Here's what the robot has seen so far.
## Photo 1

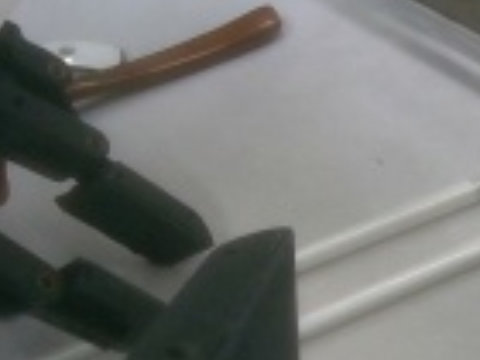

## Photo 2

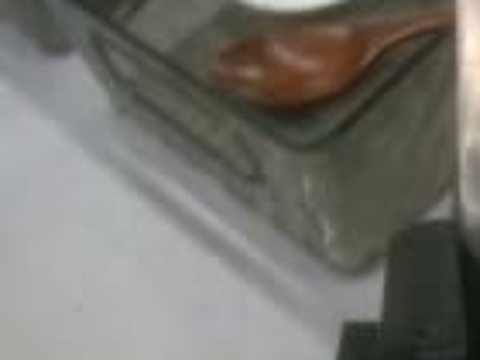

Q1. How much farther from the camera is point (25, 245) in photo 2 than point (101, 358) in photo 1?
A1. 7.2 centimeters

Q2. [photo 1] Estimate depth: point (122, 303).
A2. 21.3 centimeters

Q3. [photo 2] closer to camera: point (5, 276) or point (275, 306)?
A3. point (275, 306)

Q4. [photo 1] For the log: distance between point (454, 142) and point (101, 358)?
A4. 13.5 centimeters

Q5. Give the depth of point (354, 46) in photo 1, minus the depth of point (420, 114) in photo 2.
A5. 7.2 centimeters

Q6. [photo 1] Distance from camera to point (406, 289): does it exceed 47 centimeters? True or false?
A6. false

